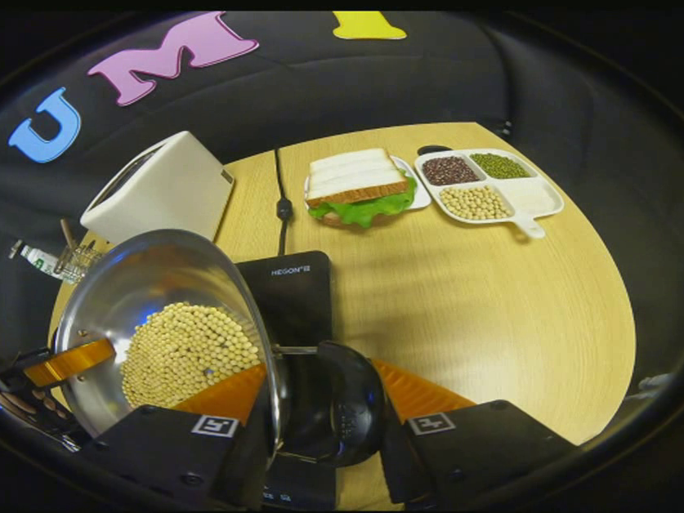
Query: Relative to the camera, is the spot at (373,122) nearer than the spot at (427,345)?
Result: no
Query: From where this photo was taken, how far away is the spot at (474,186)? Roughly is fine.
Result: roughly 9 inches
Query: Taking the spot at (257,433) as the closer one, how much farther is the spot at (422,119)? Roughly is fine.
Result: roughly 17 inches
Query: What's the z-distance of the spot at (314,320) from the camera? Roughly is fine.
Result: roughly 7 inches
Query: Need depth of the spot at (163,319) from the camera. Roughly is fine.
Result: roughly 7 inches
